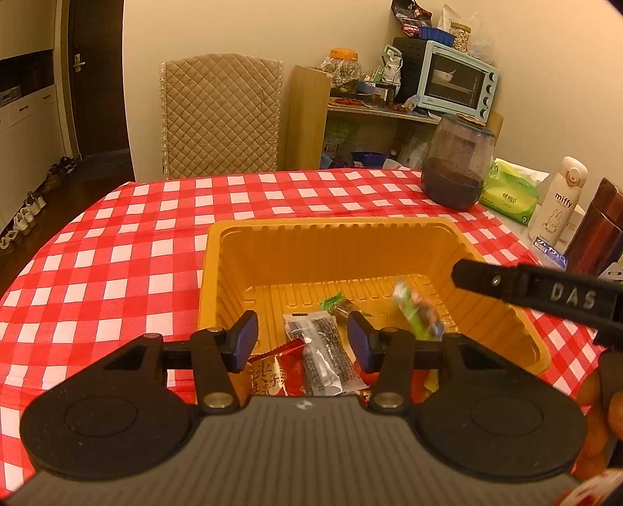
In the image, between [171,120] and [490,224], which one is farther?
[171,120]

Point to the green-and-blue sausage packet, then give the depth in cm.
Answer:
(419, 315), 23.9 cm

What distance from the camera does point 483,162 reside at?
0.42 meters

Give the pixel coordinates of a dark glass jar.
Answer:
(456, 164)

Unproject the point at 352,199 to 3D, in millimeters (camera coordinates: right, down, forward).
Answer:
(79, -76, 466)

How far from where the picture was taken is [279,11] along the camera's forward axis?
0.90 meters

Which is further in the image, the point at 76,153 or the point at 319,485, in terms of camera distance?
the point at 76,153

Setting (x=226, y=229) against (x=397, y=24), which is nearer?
(x=226, y=229)

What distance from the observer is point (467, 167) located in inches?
16.78

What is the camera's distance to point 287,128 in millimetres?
1206

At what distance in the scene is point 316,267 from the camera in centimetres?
30.1

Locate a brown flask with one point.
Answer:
(596, 230)

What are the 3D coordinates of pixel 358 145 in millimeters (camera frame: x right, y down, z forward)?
(269, -489, 1351)

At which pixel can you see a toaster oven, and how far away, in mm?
[456,78], 982 mm

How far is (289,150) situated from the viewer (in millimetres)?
1232

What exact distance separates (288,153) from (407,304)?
3.652ft

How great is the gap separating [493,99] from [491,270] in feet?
4.64

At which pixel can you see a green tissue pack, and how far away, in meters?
(510,195), 0.491 meters

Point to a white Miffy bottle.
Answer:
[557, 199]

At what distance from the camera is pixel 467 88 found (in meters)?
1.01

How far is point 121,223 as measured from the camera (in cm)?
35.3

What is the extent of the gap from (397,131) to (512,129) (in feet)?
1.94

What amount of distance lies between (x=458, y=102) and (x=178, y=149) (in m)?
1.17
